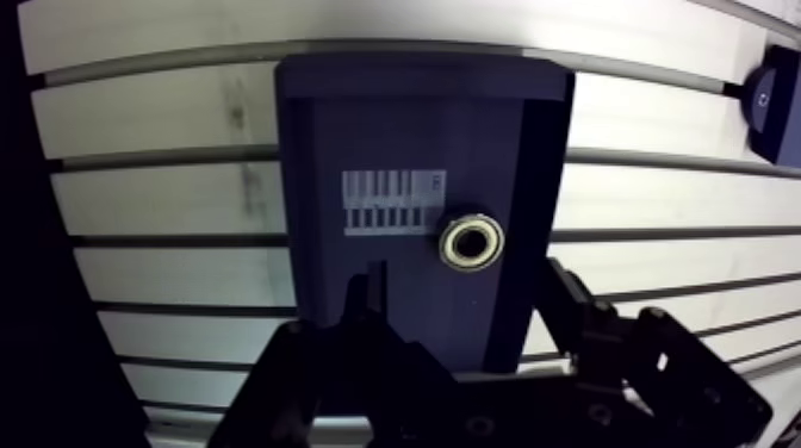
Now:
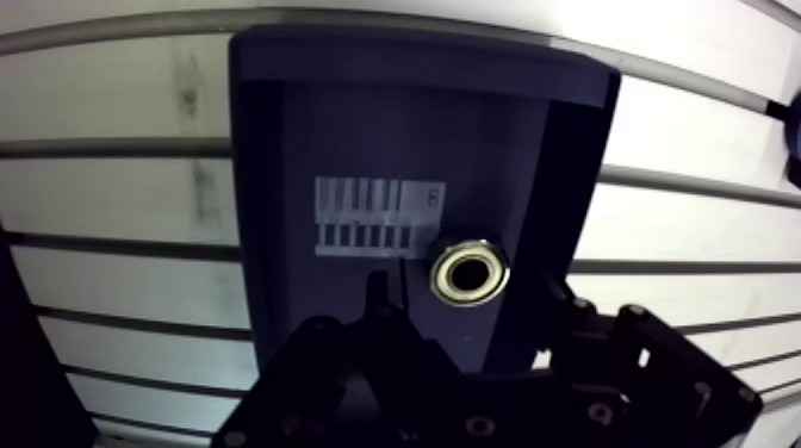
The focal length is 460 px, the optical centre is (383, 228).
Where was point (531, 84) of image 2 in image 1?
[504, 87]
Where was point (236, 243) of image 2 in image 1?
[283, 232]
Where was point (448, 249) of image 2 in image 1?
[452, 223]
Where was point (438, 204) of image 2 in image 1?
[441, 187]
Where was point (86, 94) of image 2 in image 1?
[147, 114]
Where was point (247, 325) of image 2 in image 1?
[293, 303]
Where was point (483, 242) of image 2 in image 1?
[480, 216]
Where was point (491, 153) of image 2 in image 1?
[481, 144]
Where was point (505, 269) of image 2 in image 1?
[501, 237]
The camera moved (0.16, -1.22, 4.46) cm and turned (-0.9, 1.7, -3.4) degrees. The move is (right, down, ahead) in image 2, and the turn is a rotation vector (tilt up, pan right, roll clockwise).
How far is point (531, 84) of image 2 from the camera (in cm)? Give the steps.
In image 1: (504, 87)
Lens distortion: too large to triangulate
Estimated depth: about 13.3 cm
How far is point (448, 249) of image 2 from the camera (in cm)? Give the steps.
In image 1: (452, 223)
Lens distortion: small
Without the rotation = (452, 223) rotated by (0.9, -1.7, 3.4) degrees = (439, 219)
Parallax in y = 219 - 249 = -30 px
Pixels from centre = 219 - 228 = -9 px
Depth = (focal length * move down - pixels from centre * move ahead) / parallax = (460 * (-1.22) - (-9) * 4.46) / (-30) = (-561.2 - (-40.14)) / (-30) = -521.06 / (-30) = 17.4 cm
